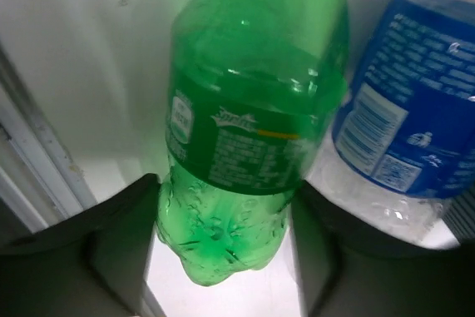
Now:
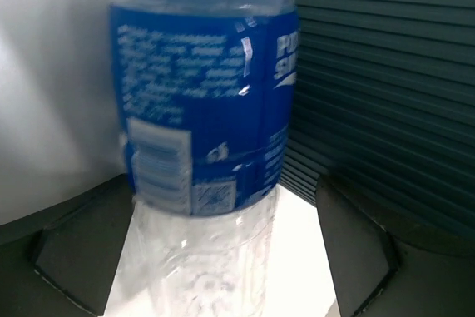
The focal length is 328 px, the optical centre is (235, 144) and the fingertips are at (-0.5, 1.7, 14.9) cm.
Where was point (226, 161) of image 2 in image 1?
[423, 148]
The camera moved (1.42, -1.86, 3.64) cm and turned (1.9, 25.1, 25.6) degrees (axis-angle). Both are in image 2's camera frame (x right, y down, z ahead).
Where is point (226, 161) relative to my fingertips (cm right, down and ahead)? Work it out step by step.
Same point in image 1: (423, 148)
Lens distortion: small
Corrected for the turn = (423, 148) rotated by (-1.9, -25.1, -25.6) degrees = (254, 116)
Shift in y = 116 − 161 = -45 px
Pixels from centre = 116 − 144 = -28 px
Depth = (focal length × move down − pixels from centre × move ahead) / shift = (328 × (-1.86) − (-28) × 3.64) / (-45) = (-610.08 − (-101.92)) / (-45) = -508.16 / (-45) = 11.3 cm
Right of the camera = (x − centre x) × depth / focal length = (226 − 235) × 11.3 / 328 = -0.3 cm
Down from the camera = (y − centre y) × depth / focal length = (161 − 144) × 11.3 / 328 = 0.6 cm
From the fingertips = (right, down, depth) − fingertips = (-0.3, 0.6, 11.3) − (-0.5, 1.7, 14.9) = (0.2, -1.1, -3.6) cm
Between the fingers? no
